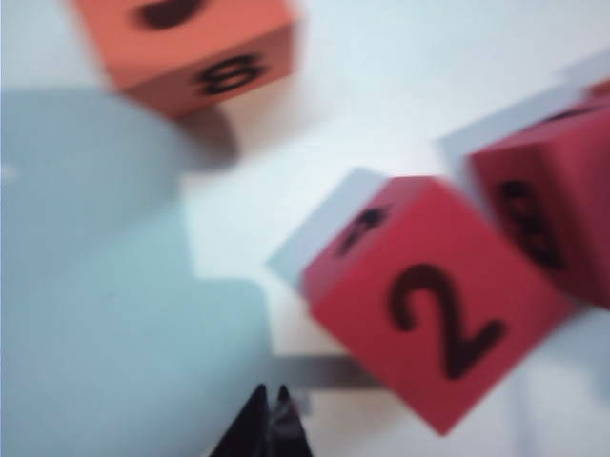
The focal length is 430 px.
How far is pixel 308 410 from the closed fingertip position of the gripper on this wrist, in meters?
0.078

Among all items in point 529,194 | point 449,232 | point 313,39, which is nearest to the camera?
point 449,232

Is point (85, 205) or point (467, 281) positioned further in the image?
point (85, 205)

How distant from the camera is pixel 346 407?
16.6 centimetres

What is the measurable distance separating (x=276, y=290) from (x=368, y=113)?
0.239 feet

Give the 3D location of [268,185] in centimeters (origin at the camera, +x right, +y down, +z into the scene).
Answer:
(-1.6, -1.6, 15.6)

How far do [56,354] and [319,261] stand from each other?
0.334 feet

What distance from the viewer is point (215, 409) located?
0.164 m

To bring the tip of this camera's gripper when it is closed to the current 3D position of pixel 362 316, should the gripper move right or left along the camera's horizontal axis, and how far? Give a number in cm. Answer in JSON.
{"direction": "right", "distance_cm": 2.2}

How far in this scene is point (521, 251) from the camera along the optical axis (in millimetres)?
154

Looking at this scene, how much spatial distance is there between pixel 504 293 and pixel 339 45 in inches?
3.92

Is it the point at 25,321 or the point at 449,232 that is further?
the point at 25,321

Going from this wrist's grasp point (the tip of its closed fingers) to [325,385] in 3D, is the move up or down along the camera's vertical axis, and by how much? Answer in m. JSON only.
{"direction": "down", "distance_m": 0.021}

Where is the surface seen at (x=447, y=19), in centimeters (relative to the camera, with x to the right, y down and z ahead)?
(4.8, -7.5, 15.5)

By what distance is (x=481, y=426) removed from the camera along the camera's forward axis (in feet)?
0.558

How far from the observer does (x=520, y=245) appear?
15.2 centimetres

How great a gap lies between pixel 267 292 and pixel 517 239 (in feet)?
0.299

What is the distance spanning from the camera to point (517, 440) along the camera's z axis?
17.1 cm

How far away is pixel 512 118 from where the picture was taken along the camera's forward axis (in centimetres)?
16.0

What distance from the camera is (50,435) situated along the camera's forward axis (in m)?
0.162

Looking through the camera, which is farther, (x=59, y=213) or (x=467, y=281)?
(x=59, y=213)

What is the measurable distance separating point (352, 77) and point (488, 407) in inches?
5.34

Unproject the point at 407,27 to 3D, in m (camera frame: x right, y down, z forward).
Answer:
(0.033, -0.072, 0.154)

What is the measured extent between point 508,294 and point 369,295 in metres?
0.036

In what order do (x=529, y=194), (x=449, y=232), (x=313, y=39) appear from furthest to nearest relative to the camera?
(x=313, y=39), (x=529, y=194), (x=449, y=232)

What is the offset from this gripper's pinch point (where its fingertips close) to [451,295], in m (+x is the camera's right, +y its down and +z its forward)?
(0.045, -0.021, 0.017)

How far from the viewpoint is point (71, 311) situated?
6.16 inches
